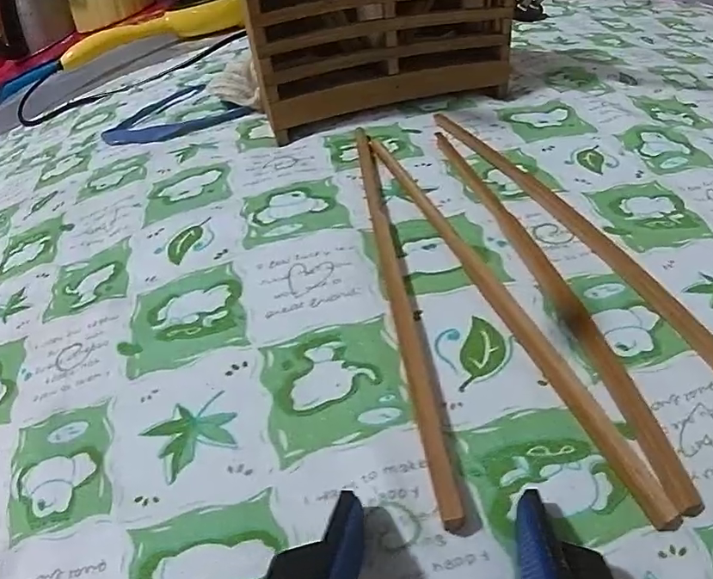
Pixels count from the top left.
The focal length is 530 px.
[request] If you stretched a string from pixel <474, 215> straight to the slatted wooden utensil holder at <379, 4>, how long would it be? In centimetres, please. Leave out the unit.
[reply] 13.2
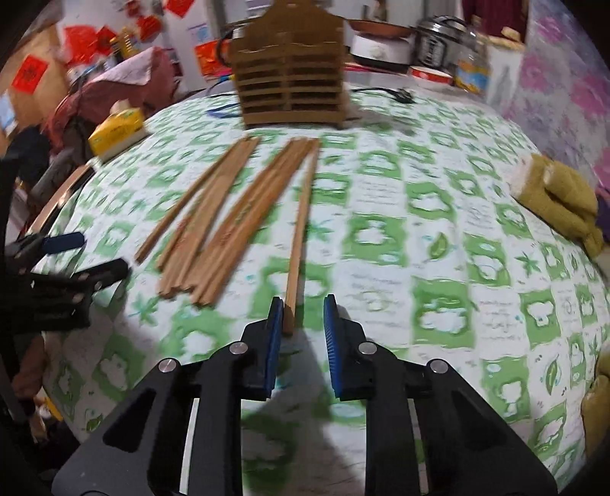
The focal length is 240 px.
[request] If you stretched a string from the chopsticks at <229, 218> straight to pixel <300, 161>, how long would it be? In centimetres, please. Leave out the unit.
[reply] 9.4
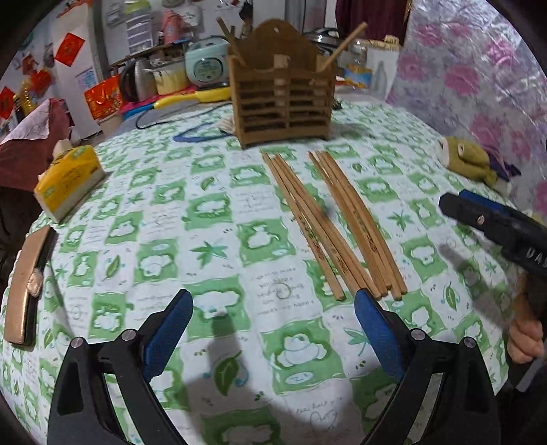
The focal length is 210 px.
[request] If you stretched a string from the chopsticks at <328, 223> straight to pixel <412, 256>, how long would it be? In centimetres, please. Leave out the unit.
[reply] 8.6
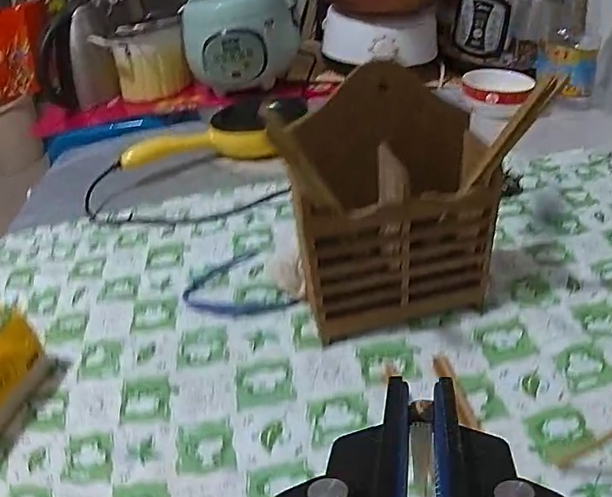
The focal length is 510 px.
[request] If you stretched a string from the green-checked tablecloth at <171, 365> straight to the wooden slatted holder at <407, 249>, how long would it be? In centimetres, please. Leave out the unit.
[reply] 20.4
